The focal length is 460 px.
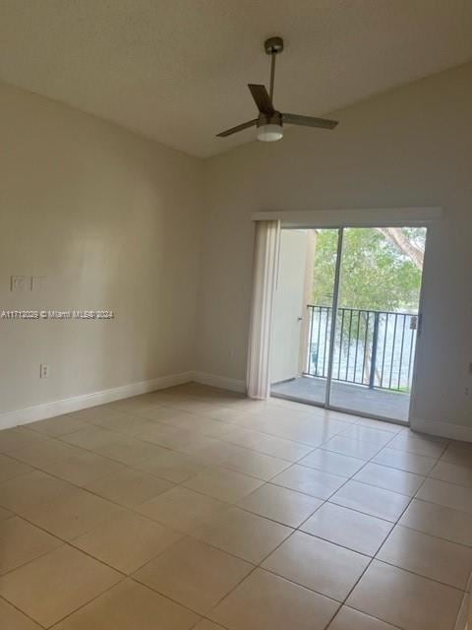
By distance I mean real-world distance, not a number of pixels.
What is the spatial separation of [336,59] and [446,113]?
121cm

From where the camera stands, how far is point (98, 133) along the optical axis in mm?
4426

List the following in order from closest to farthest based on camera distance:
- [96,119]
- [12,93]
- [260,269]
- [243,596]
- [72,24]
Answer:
[243,596] < [72,24] < [12,93] < [96,119] < [260,269]

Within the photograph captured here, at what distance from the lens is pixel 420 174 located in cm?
438

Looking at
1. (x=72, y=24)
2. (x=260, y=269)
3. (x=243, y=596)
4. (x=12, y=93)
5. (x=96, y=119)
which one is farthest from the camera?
(x=260, y=269)

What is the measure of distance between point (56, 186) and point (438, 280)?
359cm

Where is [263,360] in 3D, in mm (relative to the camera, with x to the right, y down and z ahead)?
(310, 525, 5309)

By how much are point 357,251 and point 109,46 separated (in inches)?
119

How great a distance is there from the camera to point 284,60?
12.3 ft

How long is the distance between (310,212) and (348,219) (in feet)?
1.44

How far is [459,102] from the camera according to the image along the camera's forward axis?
13.7 feet

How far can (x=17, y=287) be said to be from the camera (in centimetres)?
389

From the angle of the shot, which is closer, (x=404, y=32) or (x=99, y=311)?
(x=404, y=32)

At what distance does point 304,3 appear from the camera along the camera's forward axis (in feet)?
10.1

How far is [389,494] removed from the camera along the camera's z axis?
10.2ft

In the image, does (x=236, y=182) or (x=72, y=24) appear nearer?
(x=72, y=24)

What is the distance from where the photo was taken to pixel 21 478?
3053mm

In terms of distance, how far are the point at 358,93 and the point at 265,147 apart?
1.19 meters

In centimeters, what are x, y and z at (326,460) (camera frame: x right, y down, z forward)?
(71, 114, 363)

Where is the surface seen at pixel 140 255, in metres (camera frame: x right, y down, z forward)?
(-1.04, -0.65, 5.04)

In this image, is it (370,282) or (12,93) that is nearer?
(12,93)

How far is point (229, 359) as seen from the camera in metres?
5.70

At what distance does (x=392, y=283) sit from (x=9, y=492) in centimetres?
388
